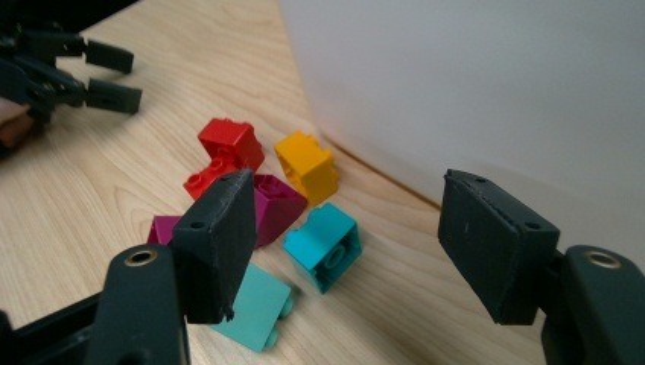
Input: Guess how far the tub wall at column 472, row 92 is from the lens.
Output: 0.107 m
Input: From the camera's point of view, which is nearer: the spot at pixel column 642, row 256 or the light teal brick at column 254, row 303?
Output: the spot at pixel column 642, row 256
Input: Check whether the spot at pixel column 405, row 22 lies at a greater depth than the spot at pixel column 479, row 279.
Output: yes
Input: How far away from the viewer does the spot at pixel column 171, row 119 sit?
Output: 0.282 m
